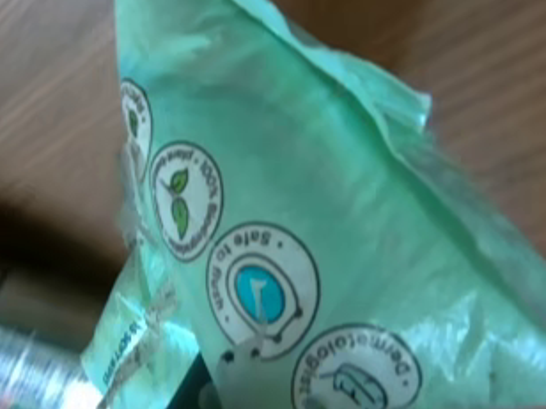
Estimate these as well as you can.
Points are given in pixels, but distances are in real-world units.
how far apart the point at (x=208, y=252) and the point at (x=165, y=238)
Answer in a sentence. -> They're about 8 mm apart.
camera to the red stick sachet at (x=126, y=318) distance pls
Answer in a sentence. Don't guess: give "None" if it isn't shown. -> None
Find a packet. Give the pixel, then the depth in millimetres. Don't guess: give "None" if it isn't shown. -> (x=298, y=268), 70 mm
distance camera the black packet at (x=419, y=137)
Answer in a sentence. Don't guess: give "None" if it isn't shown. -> None
